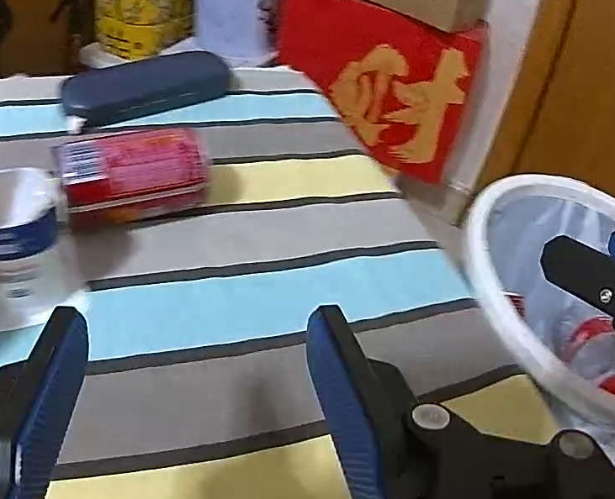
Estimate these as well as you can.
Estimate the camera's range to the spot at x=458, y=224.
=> 1192 millimeters from the camera.
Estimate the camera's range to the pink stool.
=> This image doesn't seem to have a pink stool in it.
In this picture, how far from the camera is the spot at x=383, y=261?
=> 308 millimeters or so.
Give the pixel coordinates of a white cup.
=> x=20, y=246
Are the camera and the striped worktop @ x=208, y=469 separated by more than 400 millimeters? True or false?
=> False
